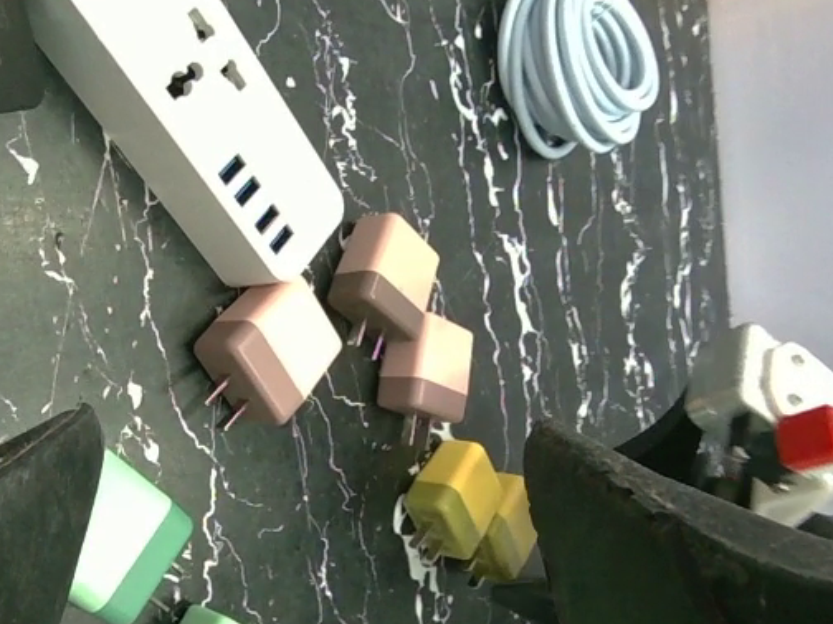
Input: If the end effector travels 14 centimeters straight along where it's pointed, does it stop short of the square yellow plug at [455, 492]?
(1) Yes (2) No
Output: 2
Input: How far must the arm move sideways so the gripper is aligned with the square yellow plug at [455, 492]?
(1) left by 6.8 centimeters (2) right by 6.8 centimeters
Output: 2
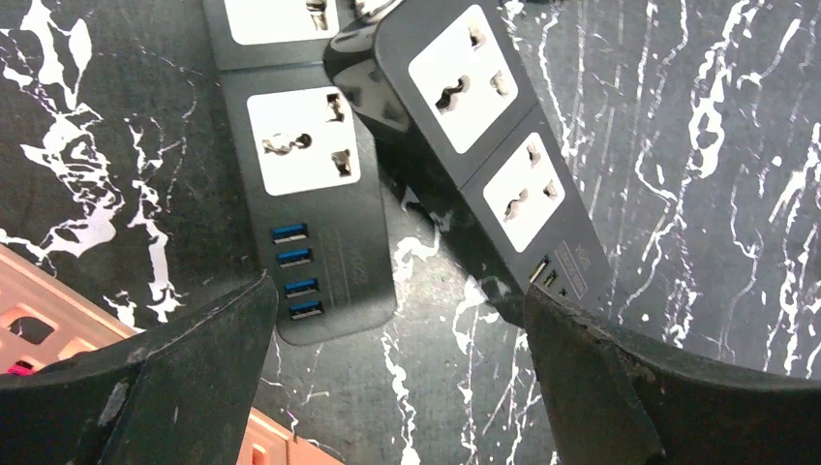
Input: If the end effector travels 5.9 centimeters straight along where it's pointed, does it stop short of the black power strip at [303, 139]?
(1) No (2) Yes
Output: 1
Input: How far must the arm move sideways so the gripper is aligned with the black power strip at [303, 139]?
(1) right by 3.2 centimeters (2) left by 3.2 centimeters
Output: 2
